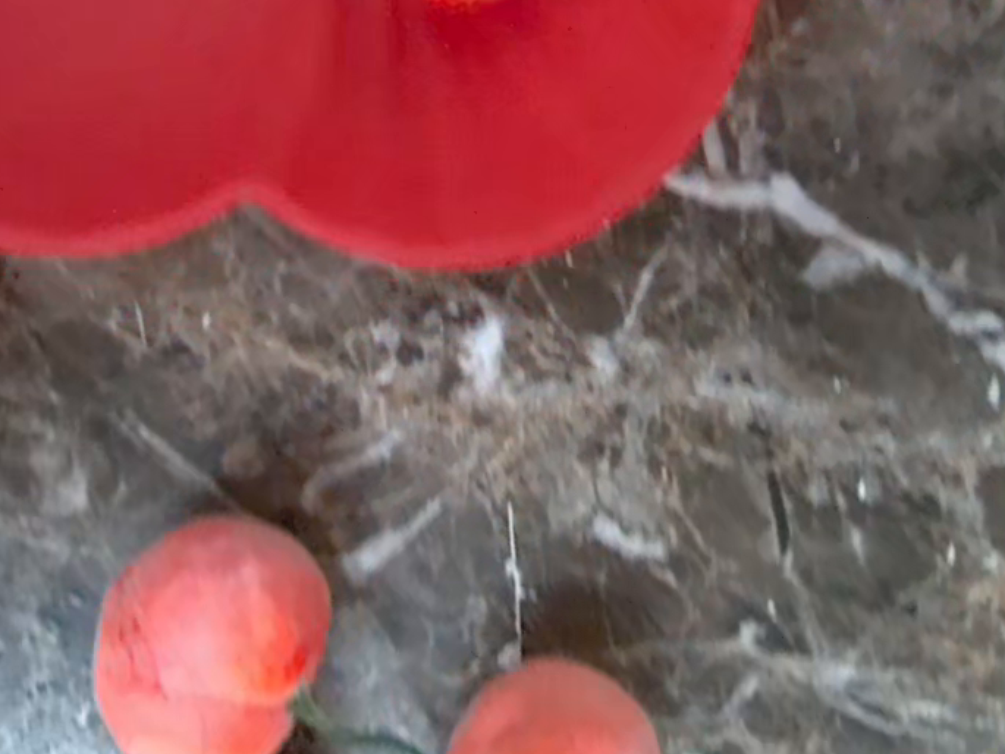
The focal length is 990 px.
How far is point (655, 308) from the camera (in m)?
0.207
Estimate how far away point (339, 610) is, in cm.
20.2
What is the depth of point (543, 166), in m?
0.164
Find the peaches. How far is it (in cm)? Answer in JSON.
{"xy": [210, 646], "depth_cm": 16.3}
